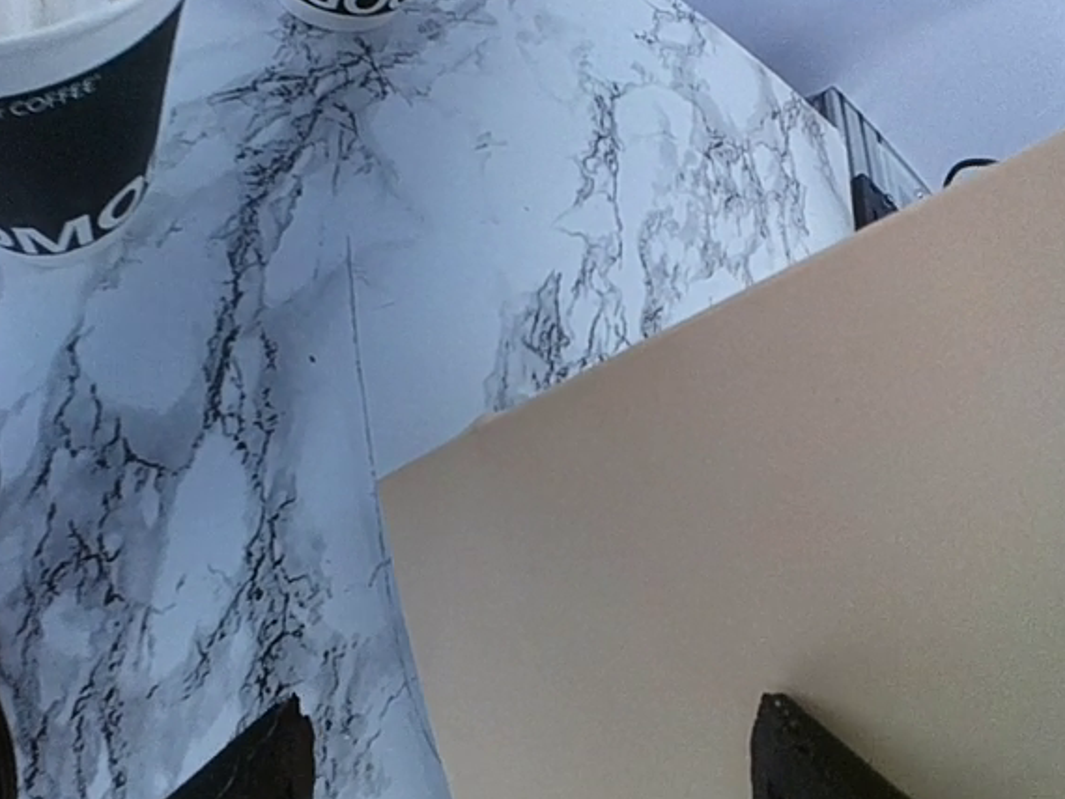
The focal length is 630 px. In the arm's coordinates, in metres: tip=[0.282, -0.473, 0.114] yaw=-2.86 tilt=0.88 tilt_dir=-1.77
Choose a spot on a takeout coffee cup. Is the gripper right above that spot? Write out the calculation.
Takeout coffee cup: pixel (38, 122)
Spot straight below the gripper: (370, 678)
Offset right in the picture ≈ -0.107 m
Offset up in the picture ≈ 0.110 m
Picture right, in the arm's axes = (cos(yaw), sin(yaw)) = (cos(-2.86), sin(-2.86)) = (-0.961, -0.278)
Picture up, in the arm's axes = (-sin(yaw), cos(yaw)) = (0.278, -0.961)
Move = offset right * picture right + offset up * picture up = -0.107 * (-0.961, -0.278) + 0.110 * (0.278, -0.961) = (0.133, -0.076) m
New position = tip + move = (0.282, -0.473) + (0.133, -0.076) = (0.415, -0.549) m
Distance to move = sqrt(0.133^2 + (-0.076)^2) = 0.153 m
Lined up (within 0.02 m)? 0.153 >= 0.02, so no
